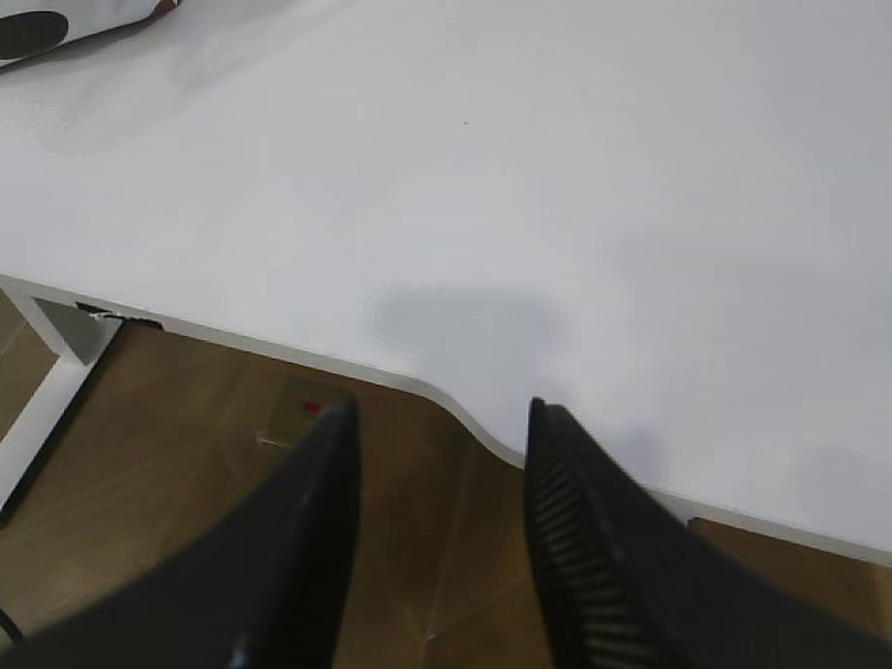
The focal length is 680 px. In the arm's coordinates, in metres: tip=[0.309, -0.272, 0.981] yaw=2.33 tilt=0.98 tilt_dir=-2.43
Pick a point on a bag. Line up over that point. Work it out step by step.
Bag: pixel (35, 27)
Going straight down, the gripper lands at: (405, 606)
Offset right in the picture ≈ -0.233 m
Offset up in the picture ≈ 0.333 m
Picture right, in the arm's axes = (cos(yaw), sin(yaw)) = (cos(2.33), sin(2.33)) = (-0.688, 0.725)
Picture up, in the arm's axes = (-sin(yaw), cos(yaw)) = (-0.725, -0.688)
Move = offset right * picture right + offset up * picture up = -0.233 * (-0.688, 0.725) + 0.333 * (-0.725, -0.688) = (-0.081, -0.398) m
Goal = tip + move = (0.309, -0.272) + (-0.081, -0.398) = (0.228, -0.670) m
Length of the move = sqrt((-0.081)^2 + (-0.398)^2) = 0.406 m
Lined up before moving (within 0.02 m)? 0.406 >= 0.02, so no
